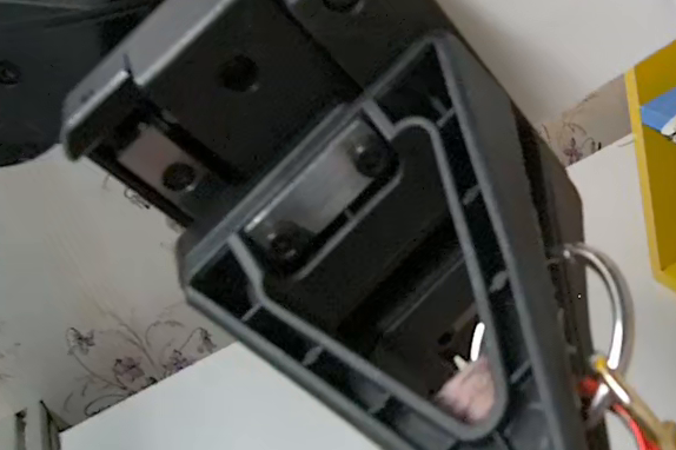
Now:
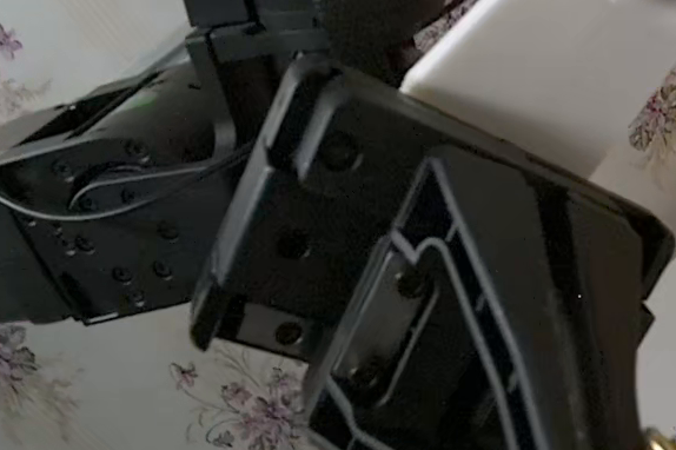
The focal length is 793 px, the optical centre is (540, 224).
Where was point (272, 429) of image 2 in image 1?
out of view
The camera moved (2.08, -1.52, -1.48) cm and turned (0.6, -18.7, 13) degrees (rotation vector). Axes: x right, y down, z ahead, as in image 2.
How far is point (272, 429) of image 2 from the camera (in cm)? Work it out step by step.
Match in image 1: out of view, so can't triangulate
Depth by eye ≈ 72.9 cm
